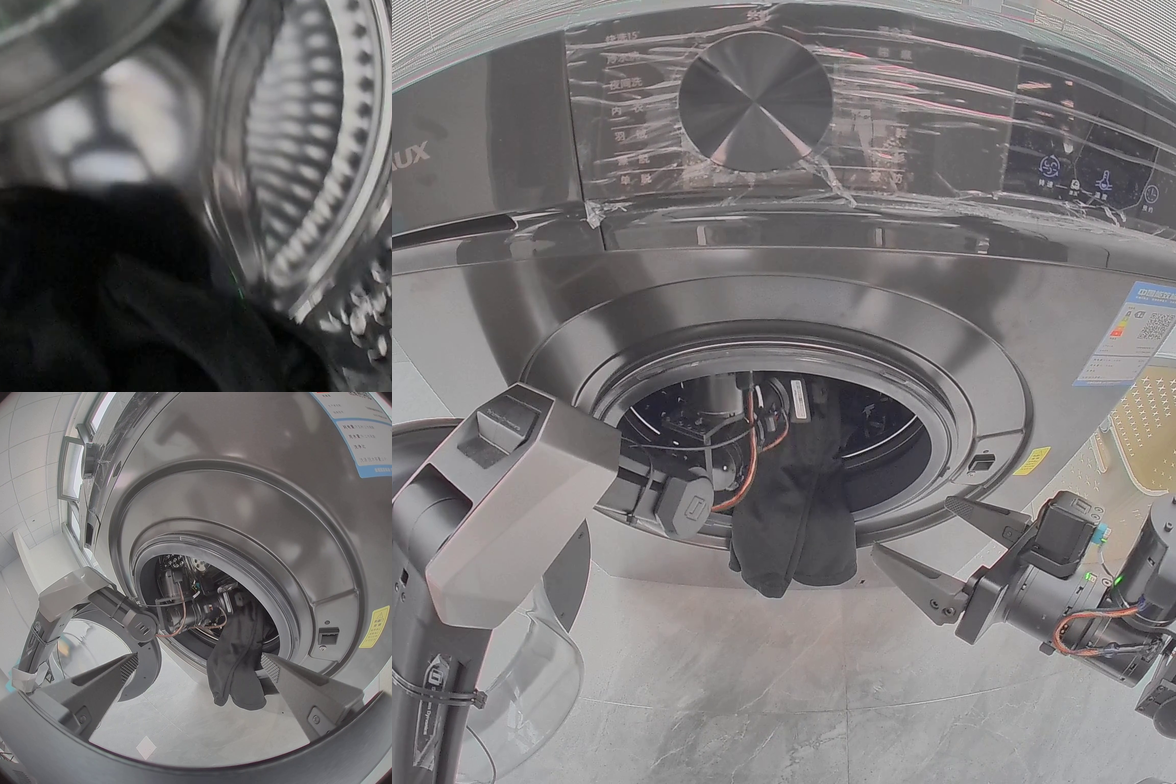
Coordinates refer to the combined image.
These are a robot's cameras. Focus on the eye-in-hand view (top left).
The additional distance from the camera to the spot at pixel 388,68, beyond the spot at pixel 316,1, is four centimetres.
The estimated depth of the spot at pixel 81,12 from the camera is twelve centimetres.
The camera sees the spot at pixel 387,112 at a depth of twenty-four centimetres.
The estimated depth of the spot at pixel 384,162 from the camera is twenty-five centimetres.
Looking through the camera, the spot at pixel 368,48 is about twenty-two centimetres away.
